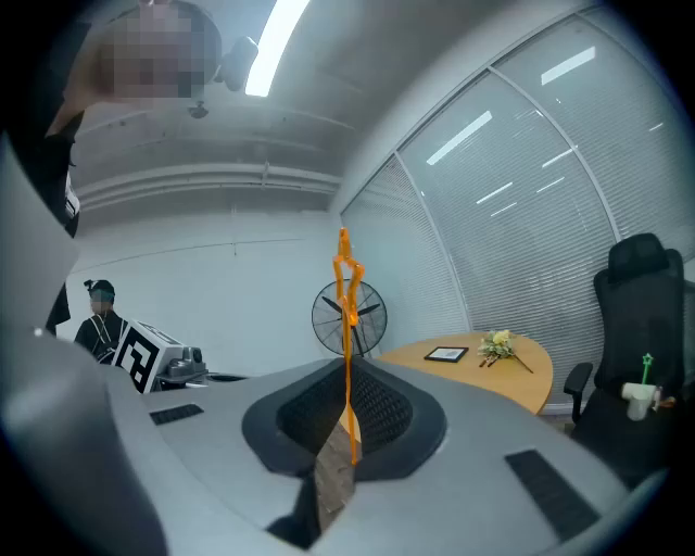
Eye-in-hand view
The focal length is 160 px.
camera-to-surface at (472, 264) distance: 0.96 m
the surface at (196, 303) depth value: 1.29 m
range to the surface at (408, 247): 1.40 m
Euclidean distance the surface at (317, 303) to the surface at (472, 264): 1.41 m
